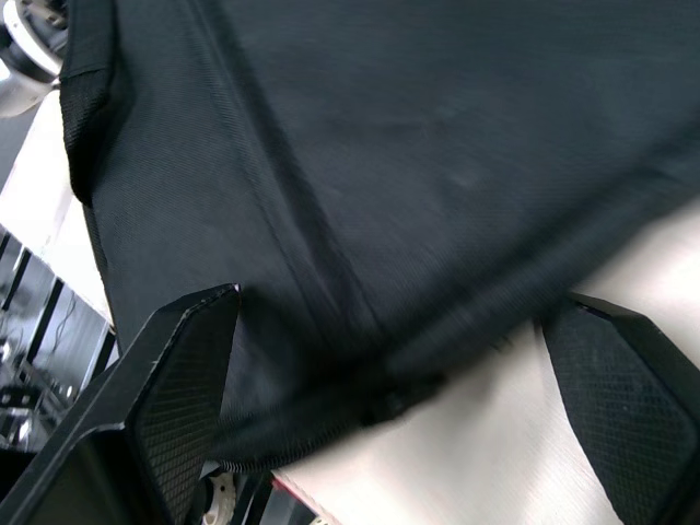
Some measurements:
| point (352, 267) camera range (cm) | 9.4 |
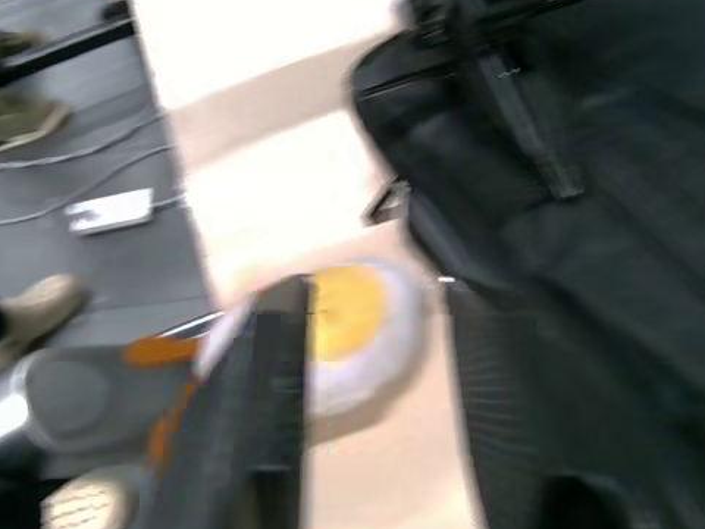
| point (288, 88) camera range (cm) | 33.6 |
